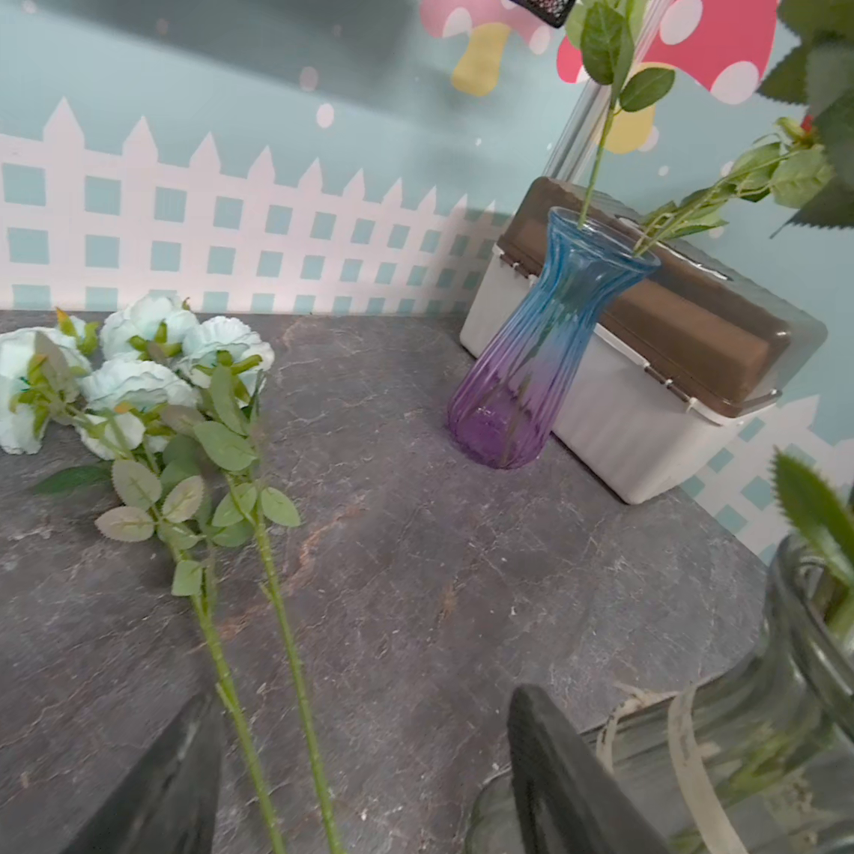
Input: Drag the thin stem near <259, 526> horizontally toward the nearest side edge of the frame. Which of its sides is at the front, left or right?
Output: left
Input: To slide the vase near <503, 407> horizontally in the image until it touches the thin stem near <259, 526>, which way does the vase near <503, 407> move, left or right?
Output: left
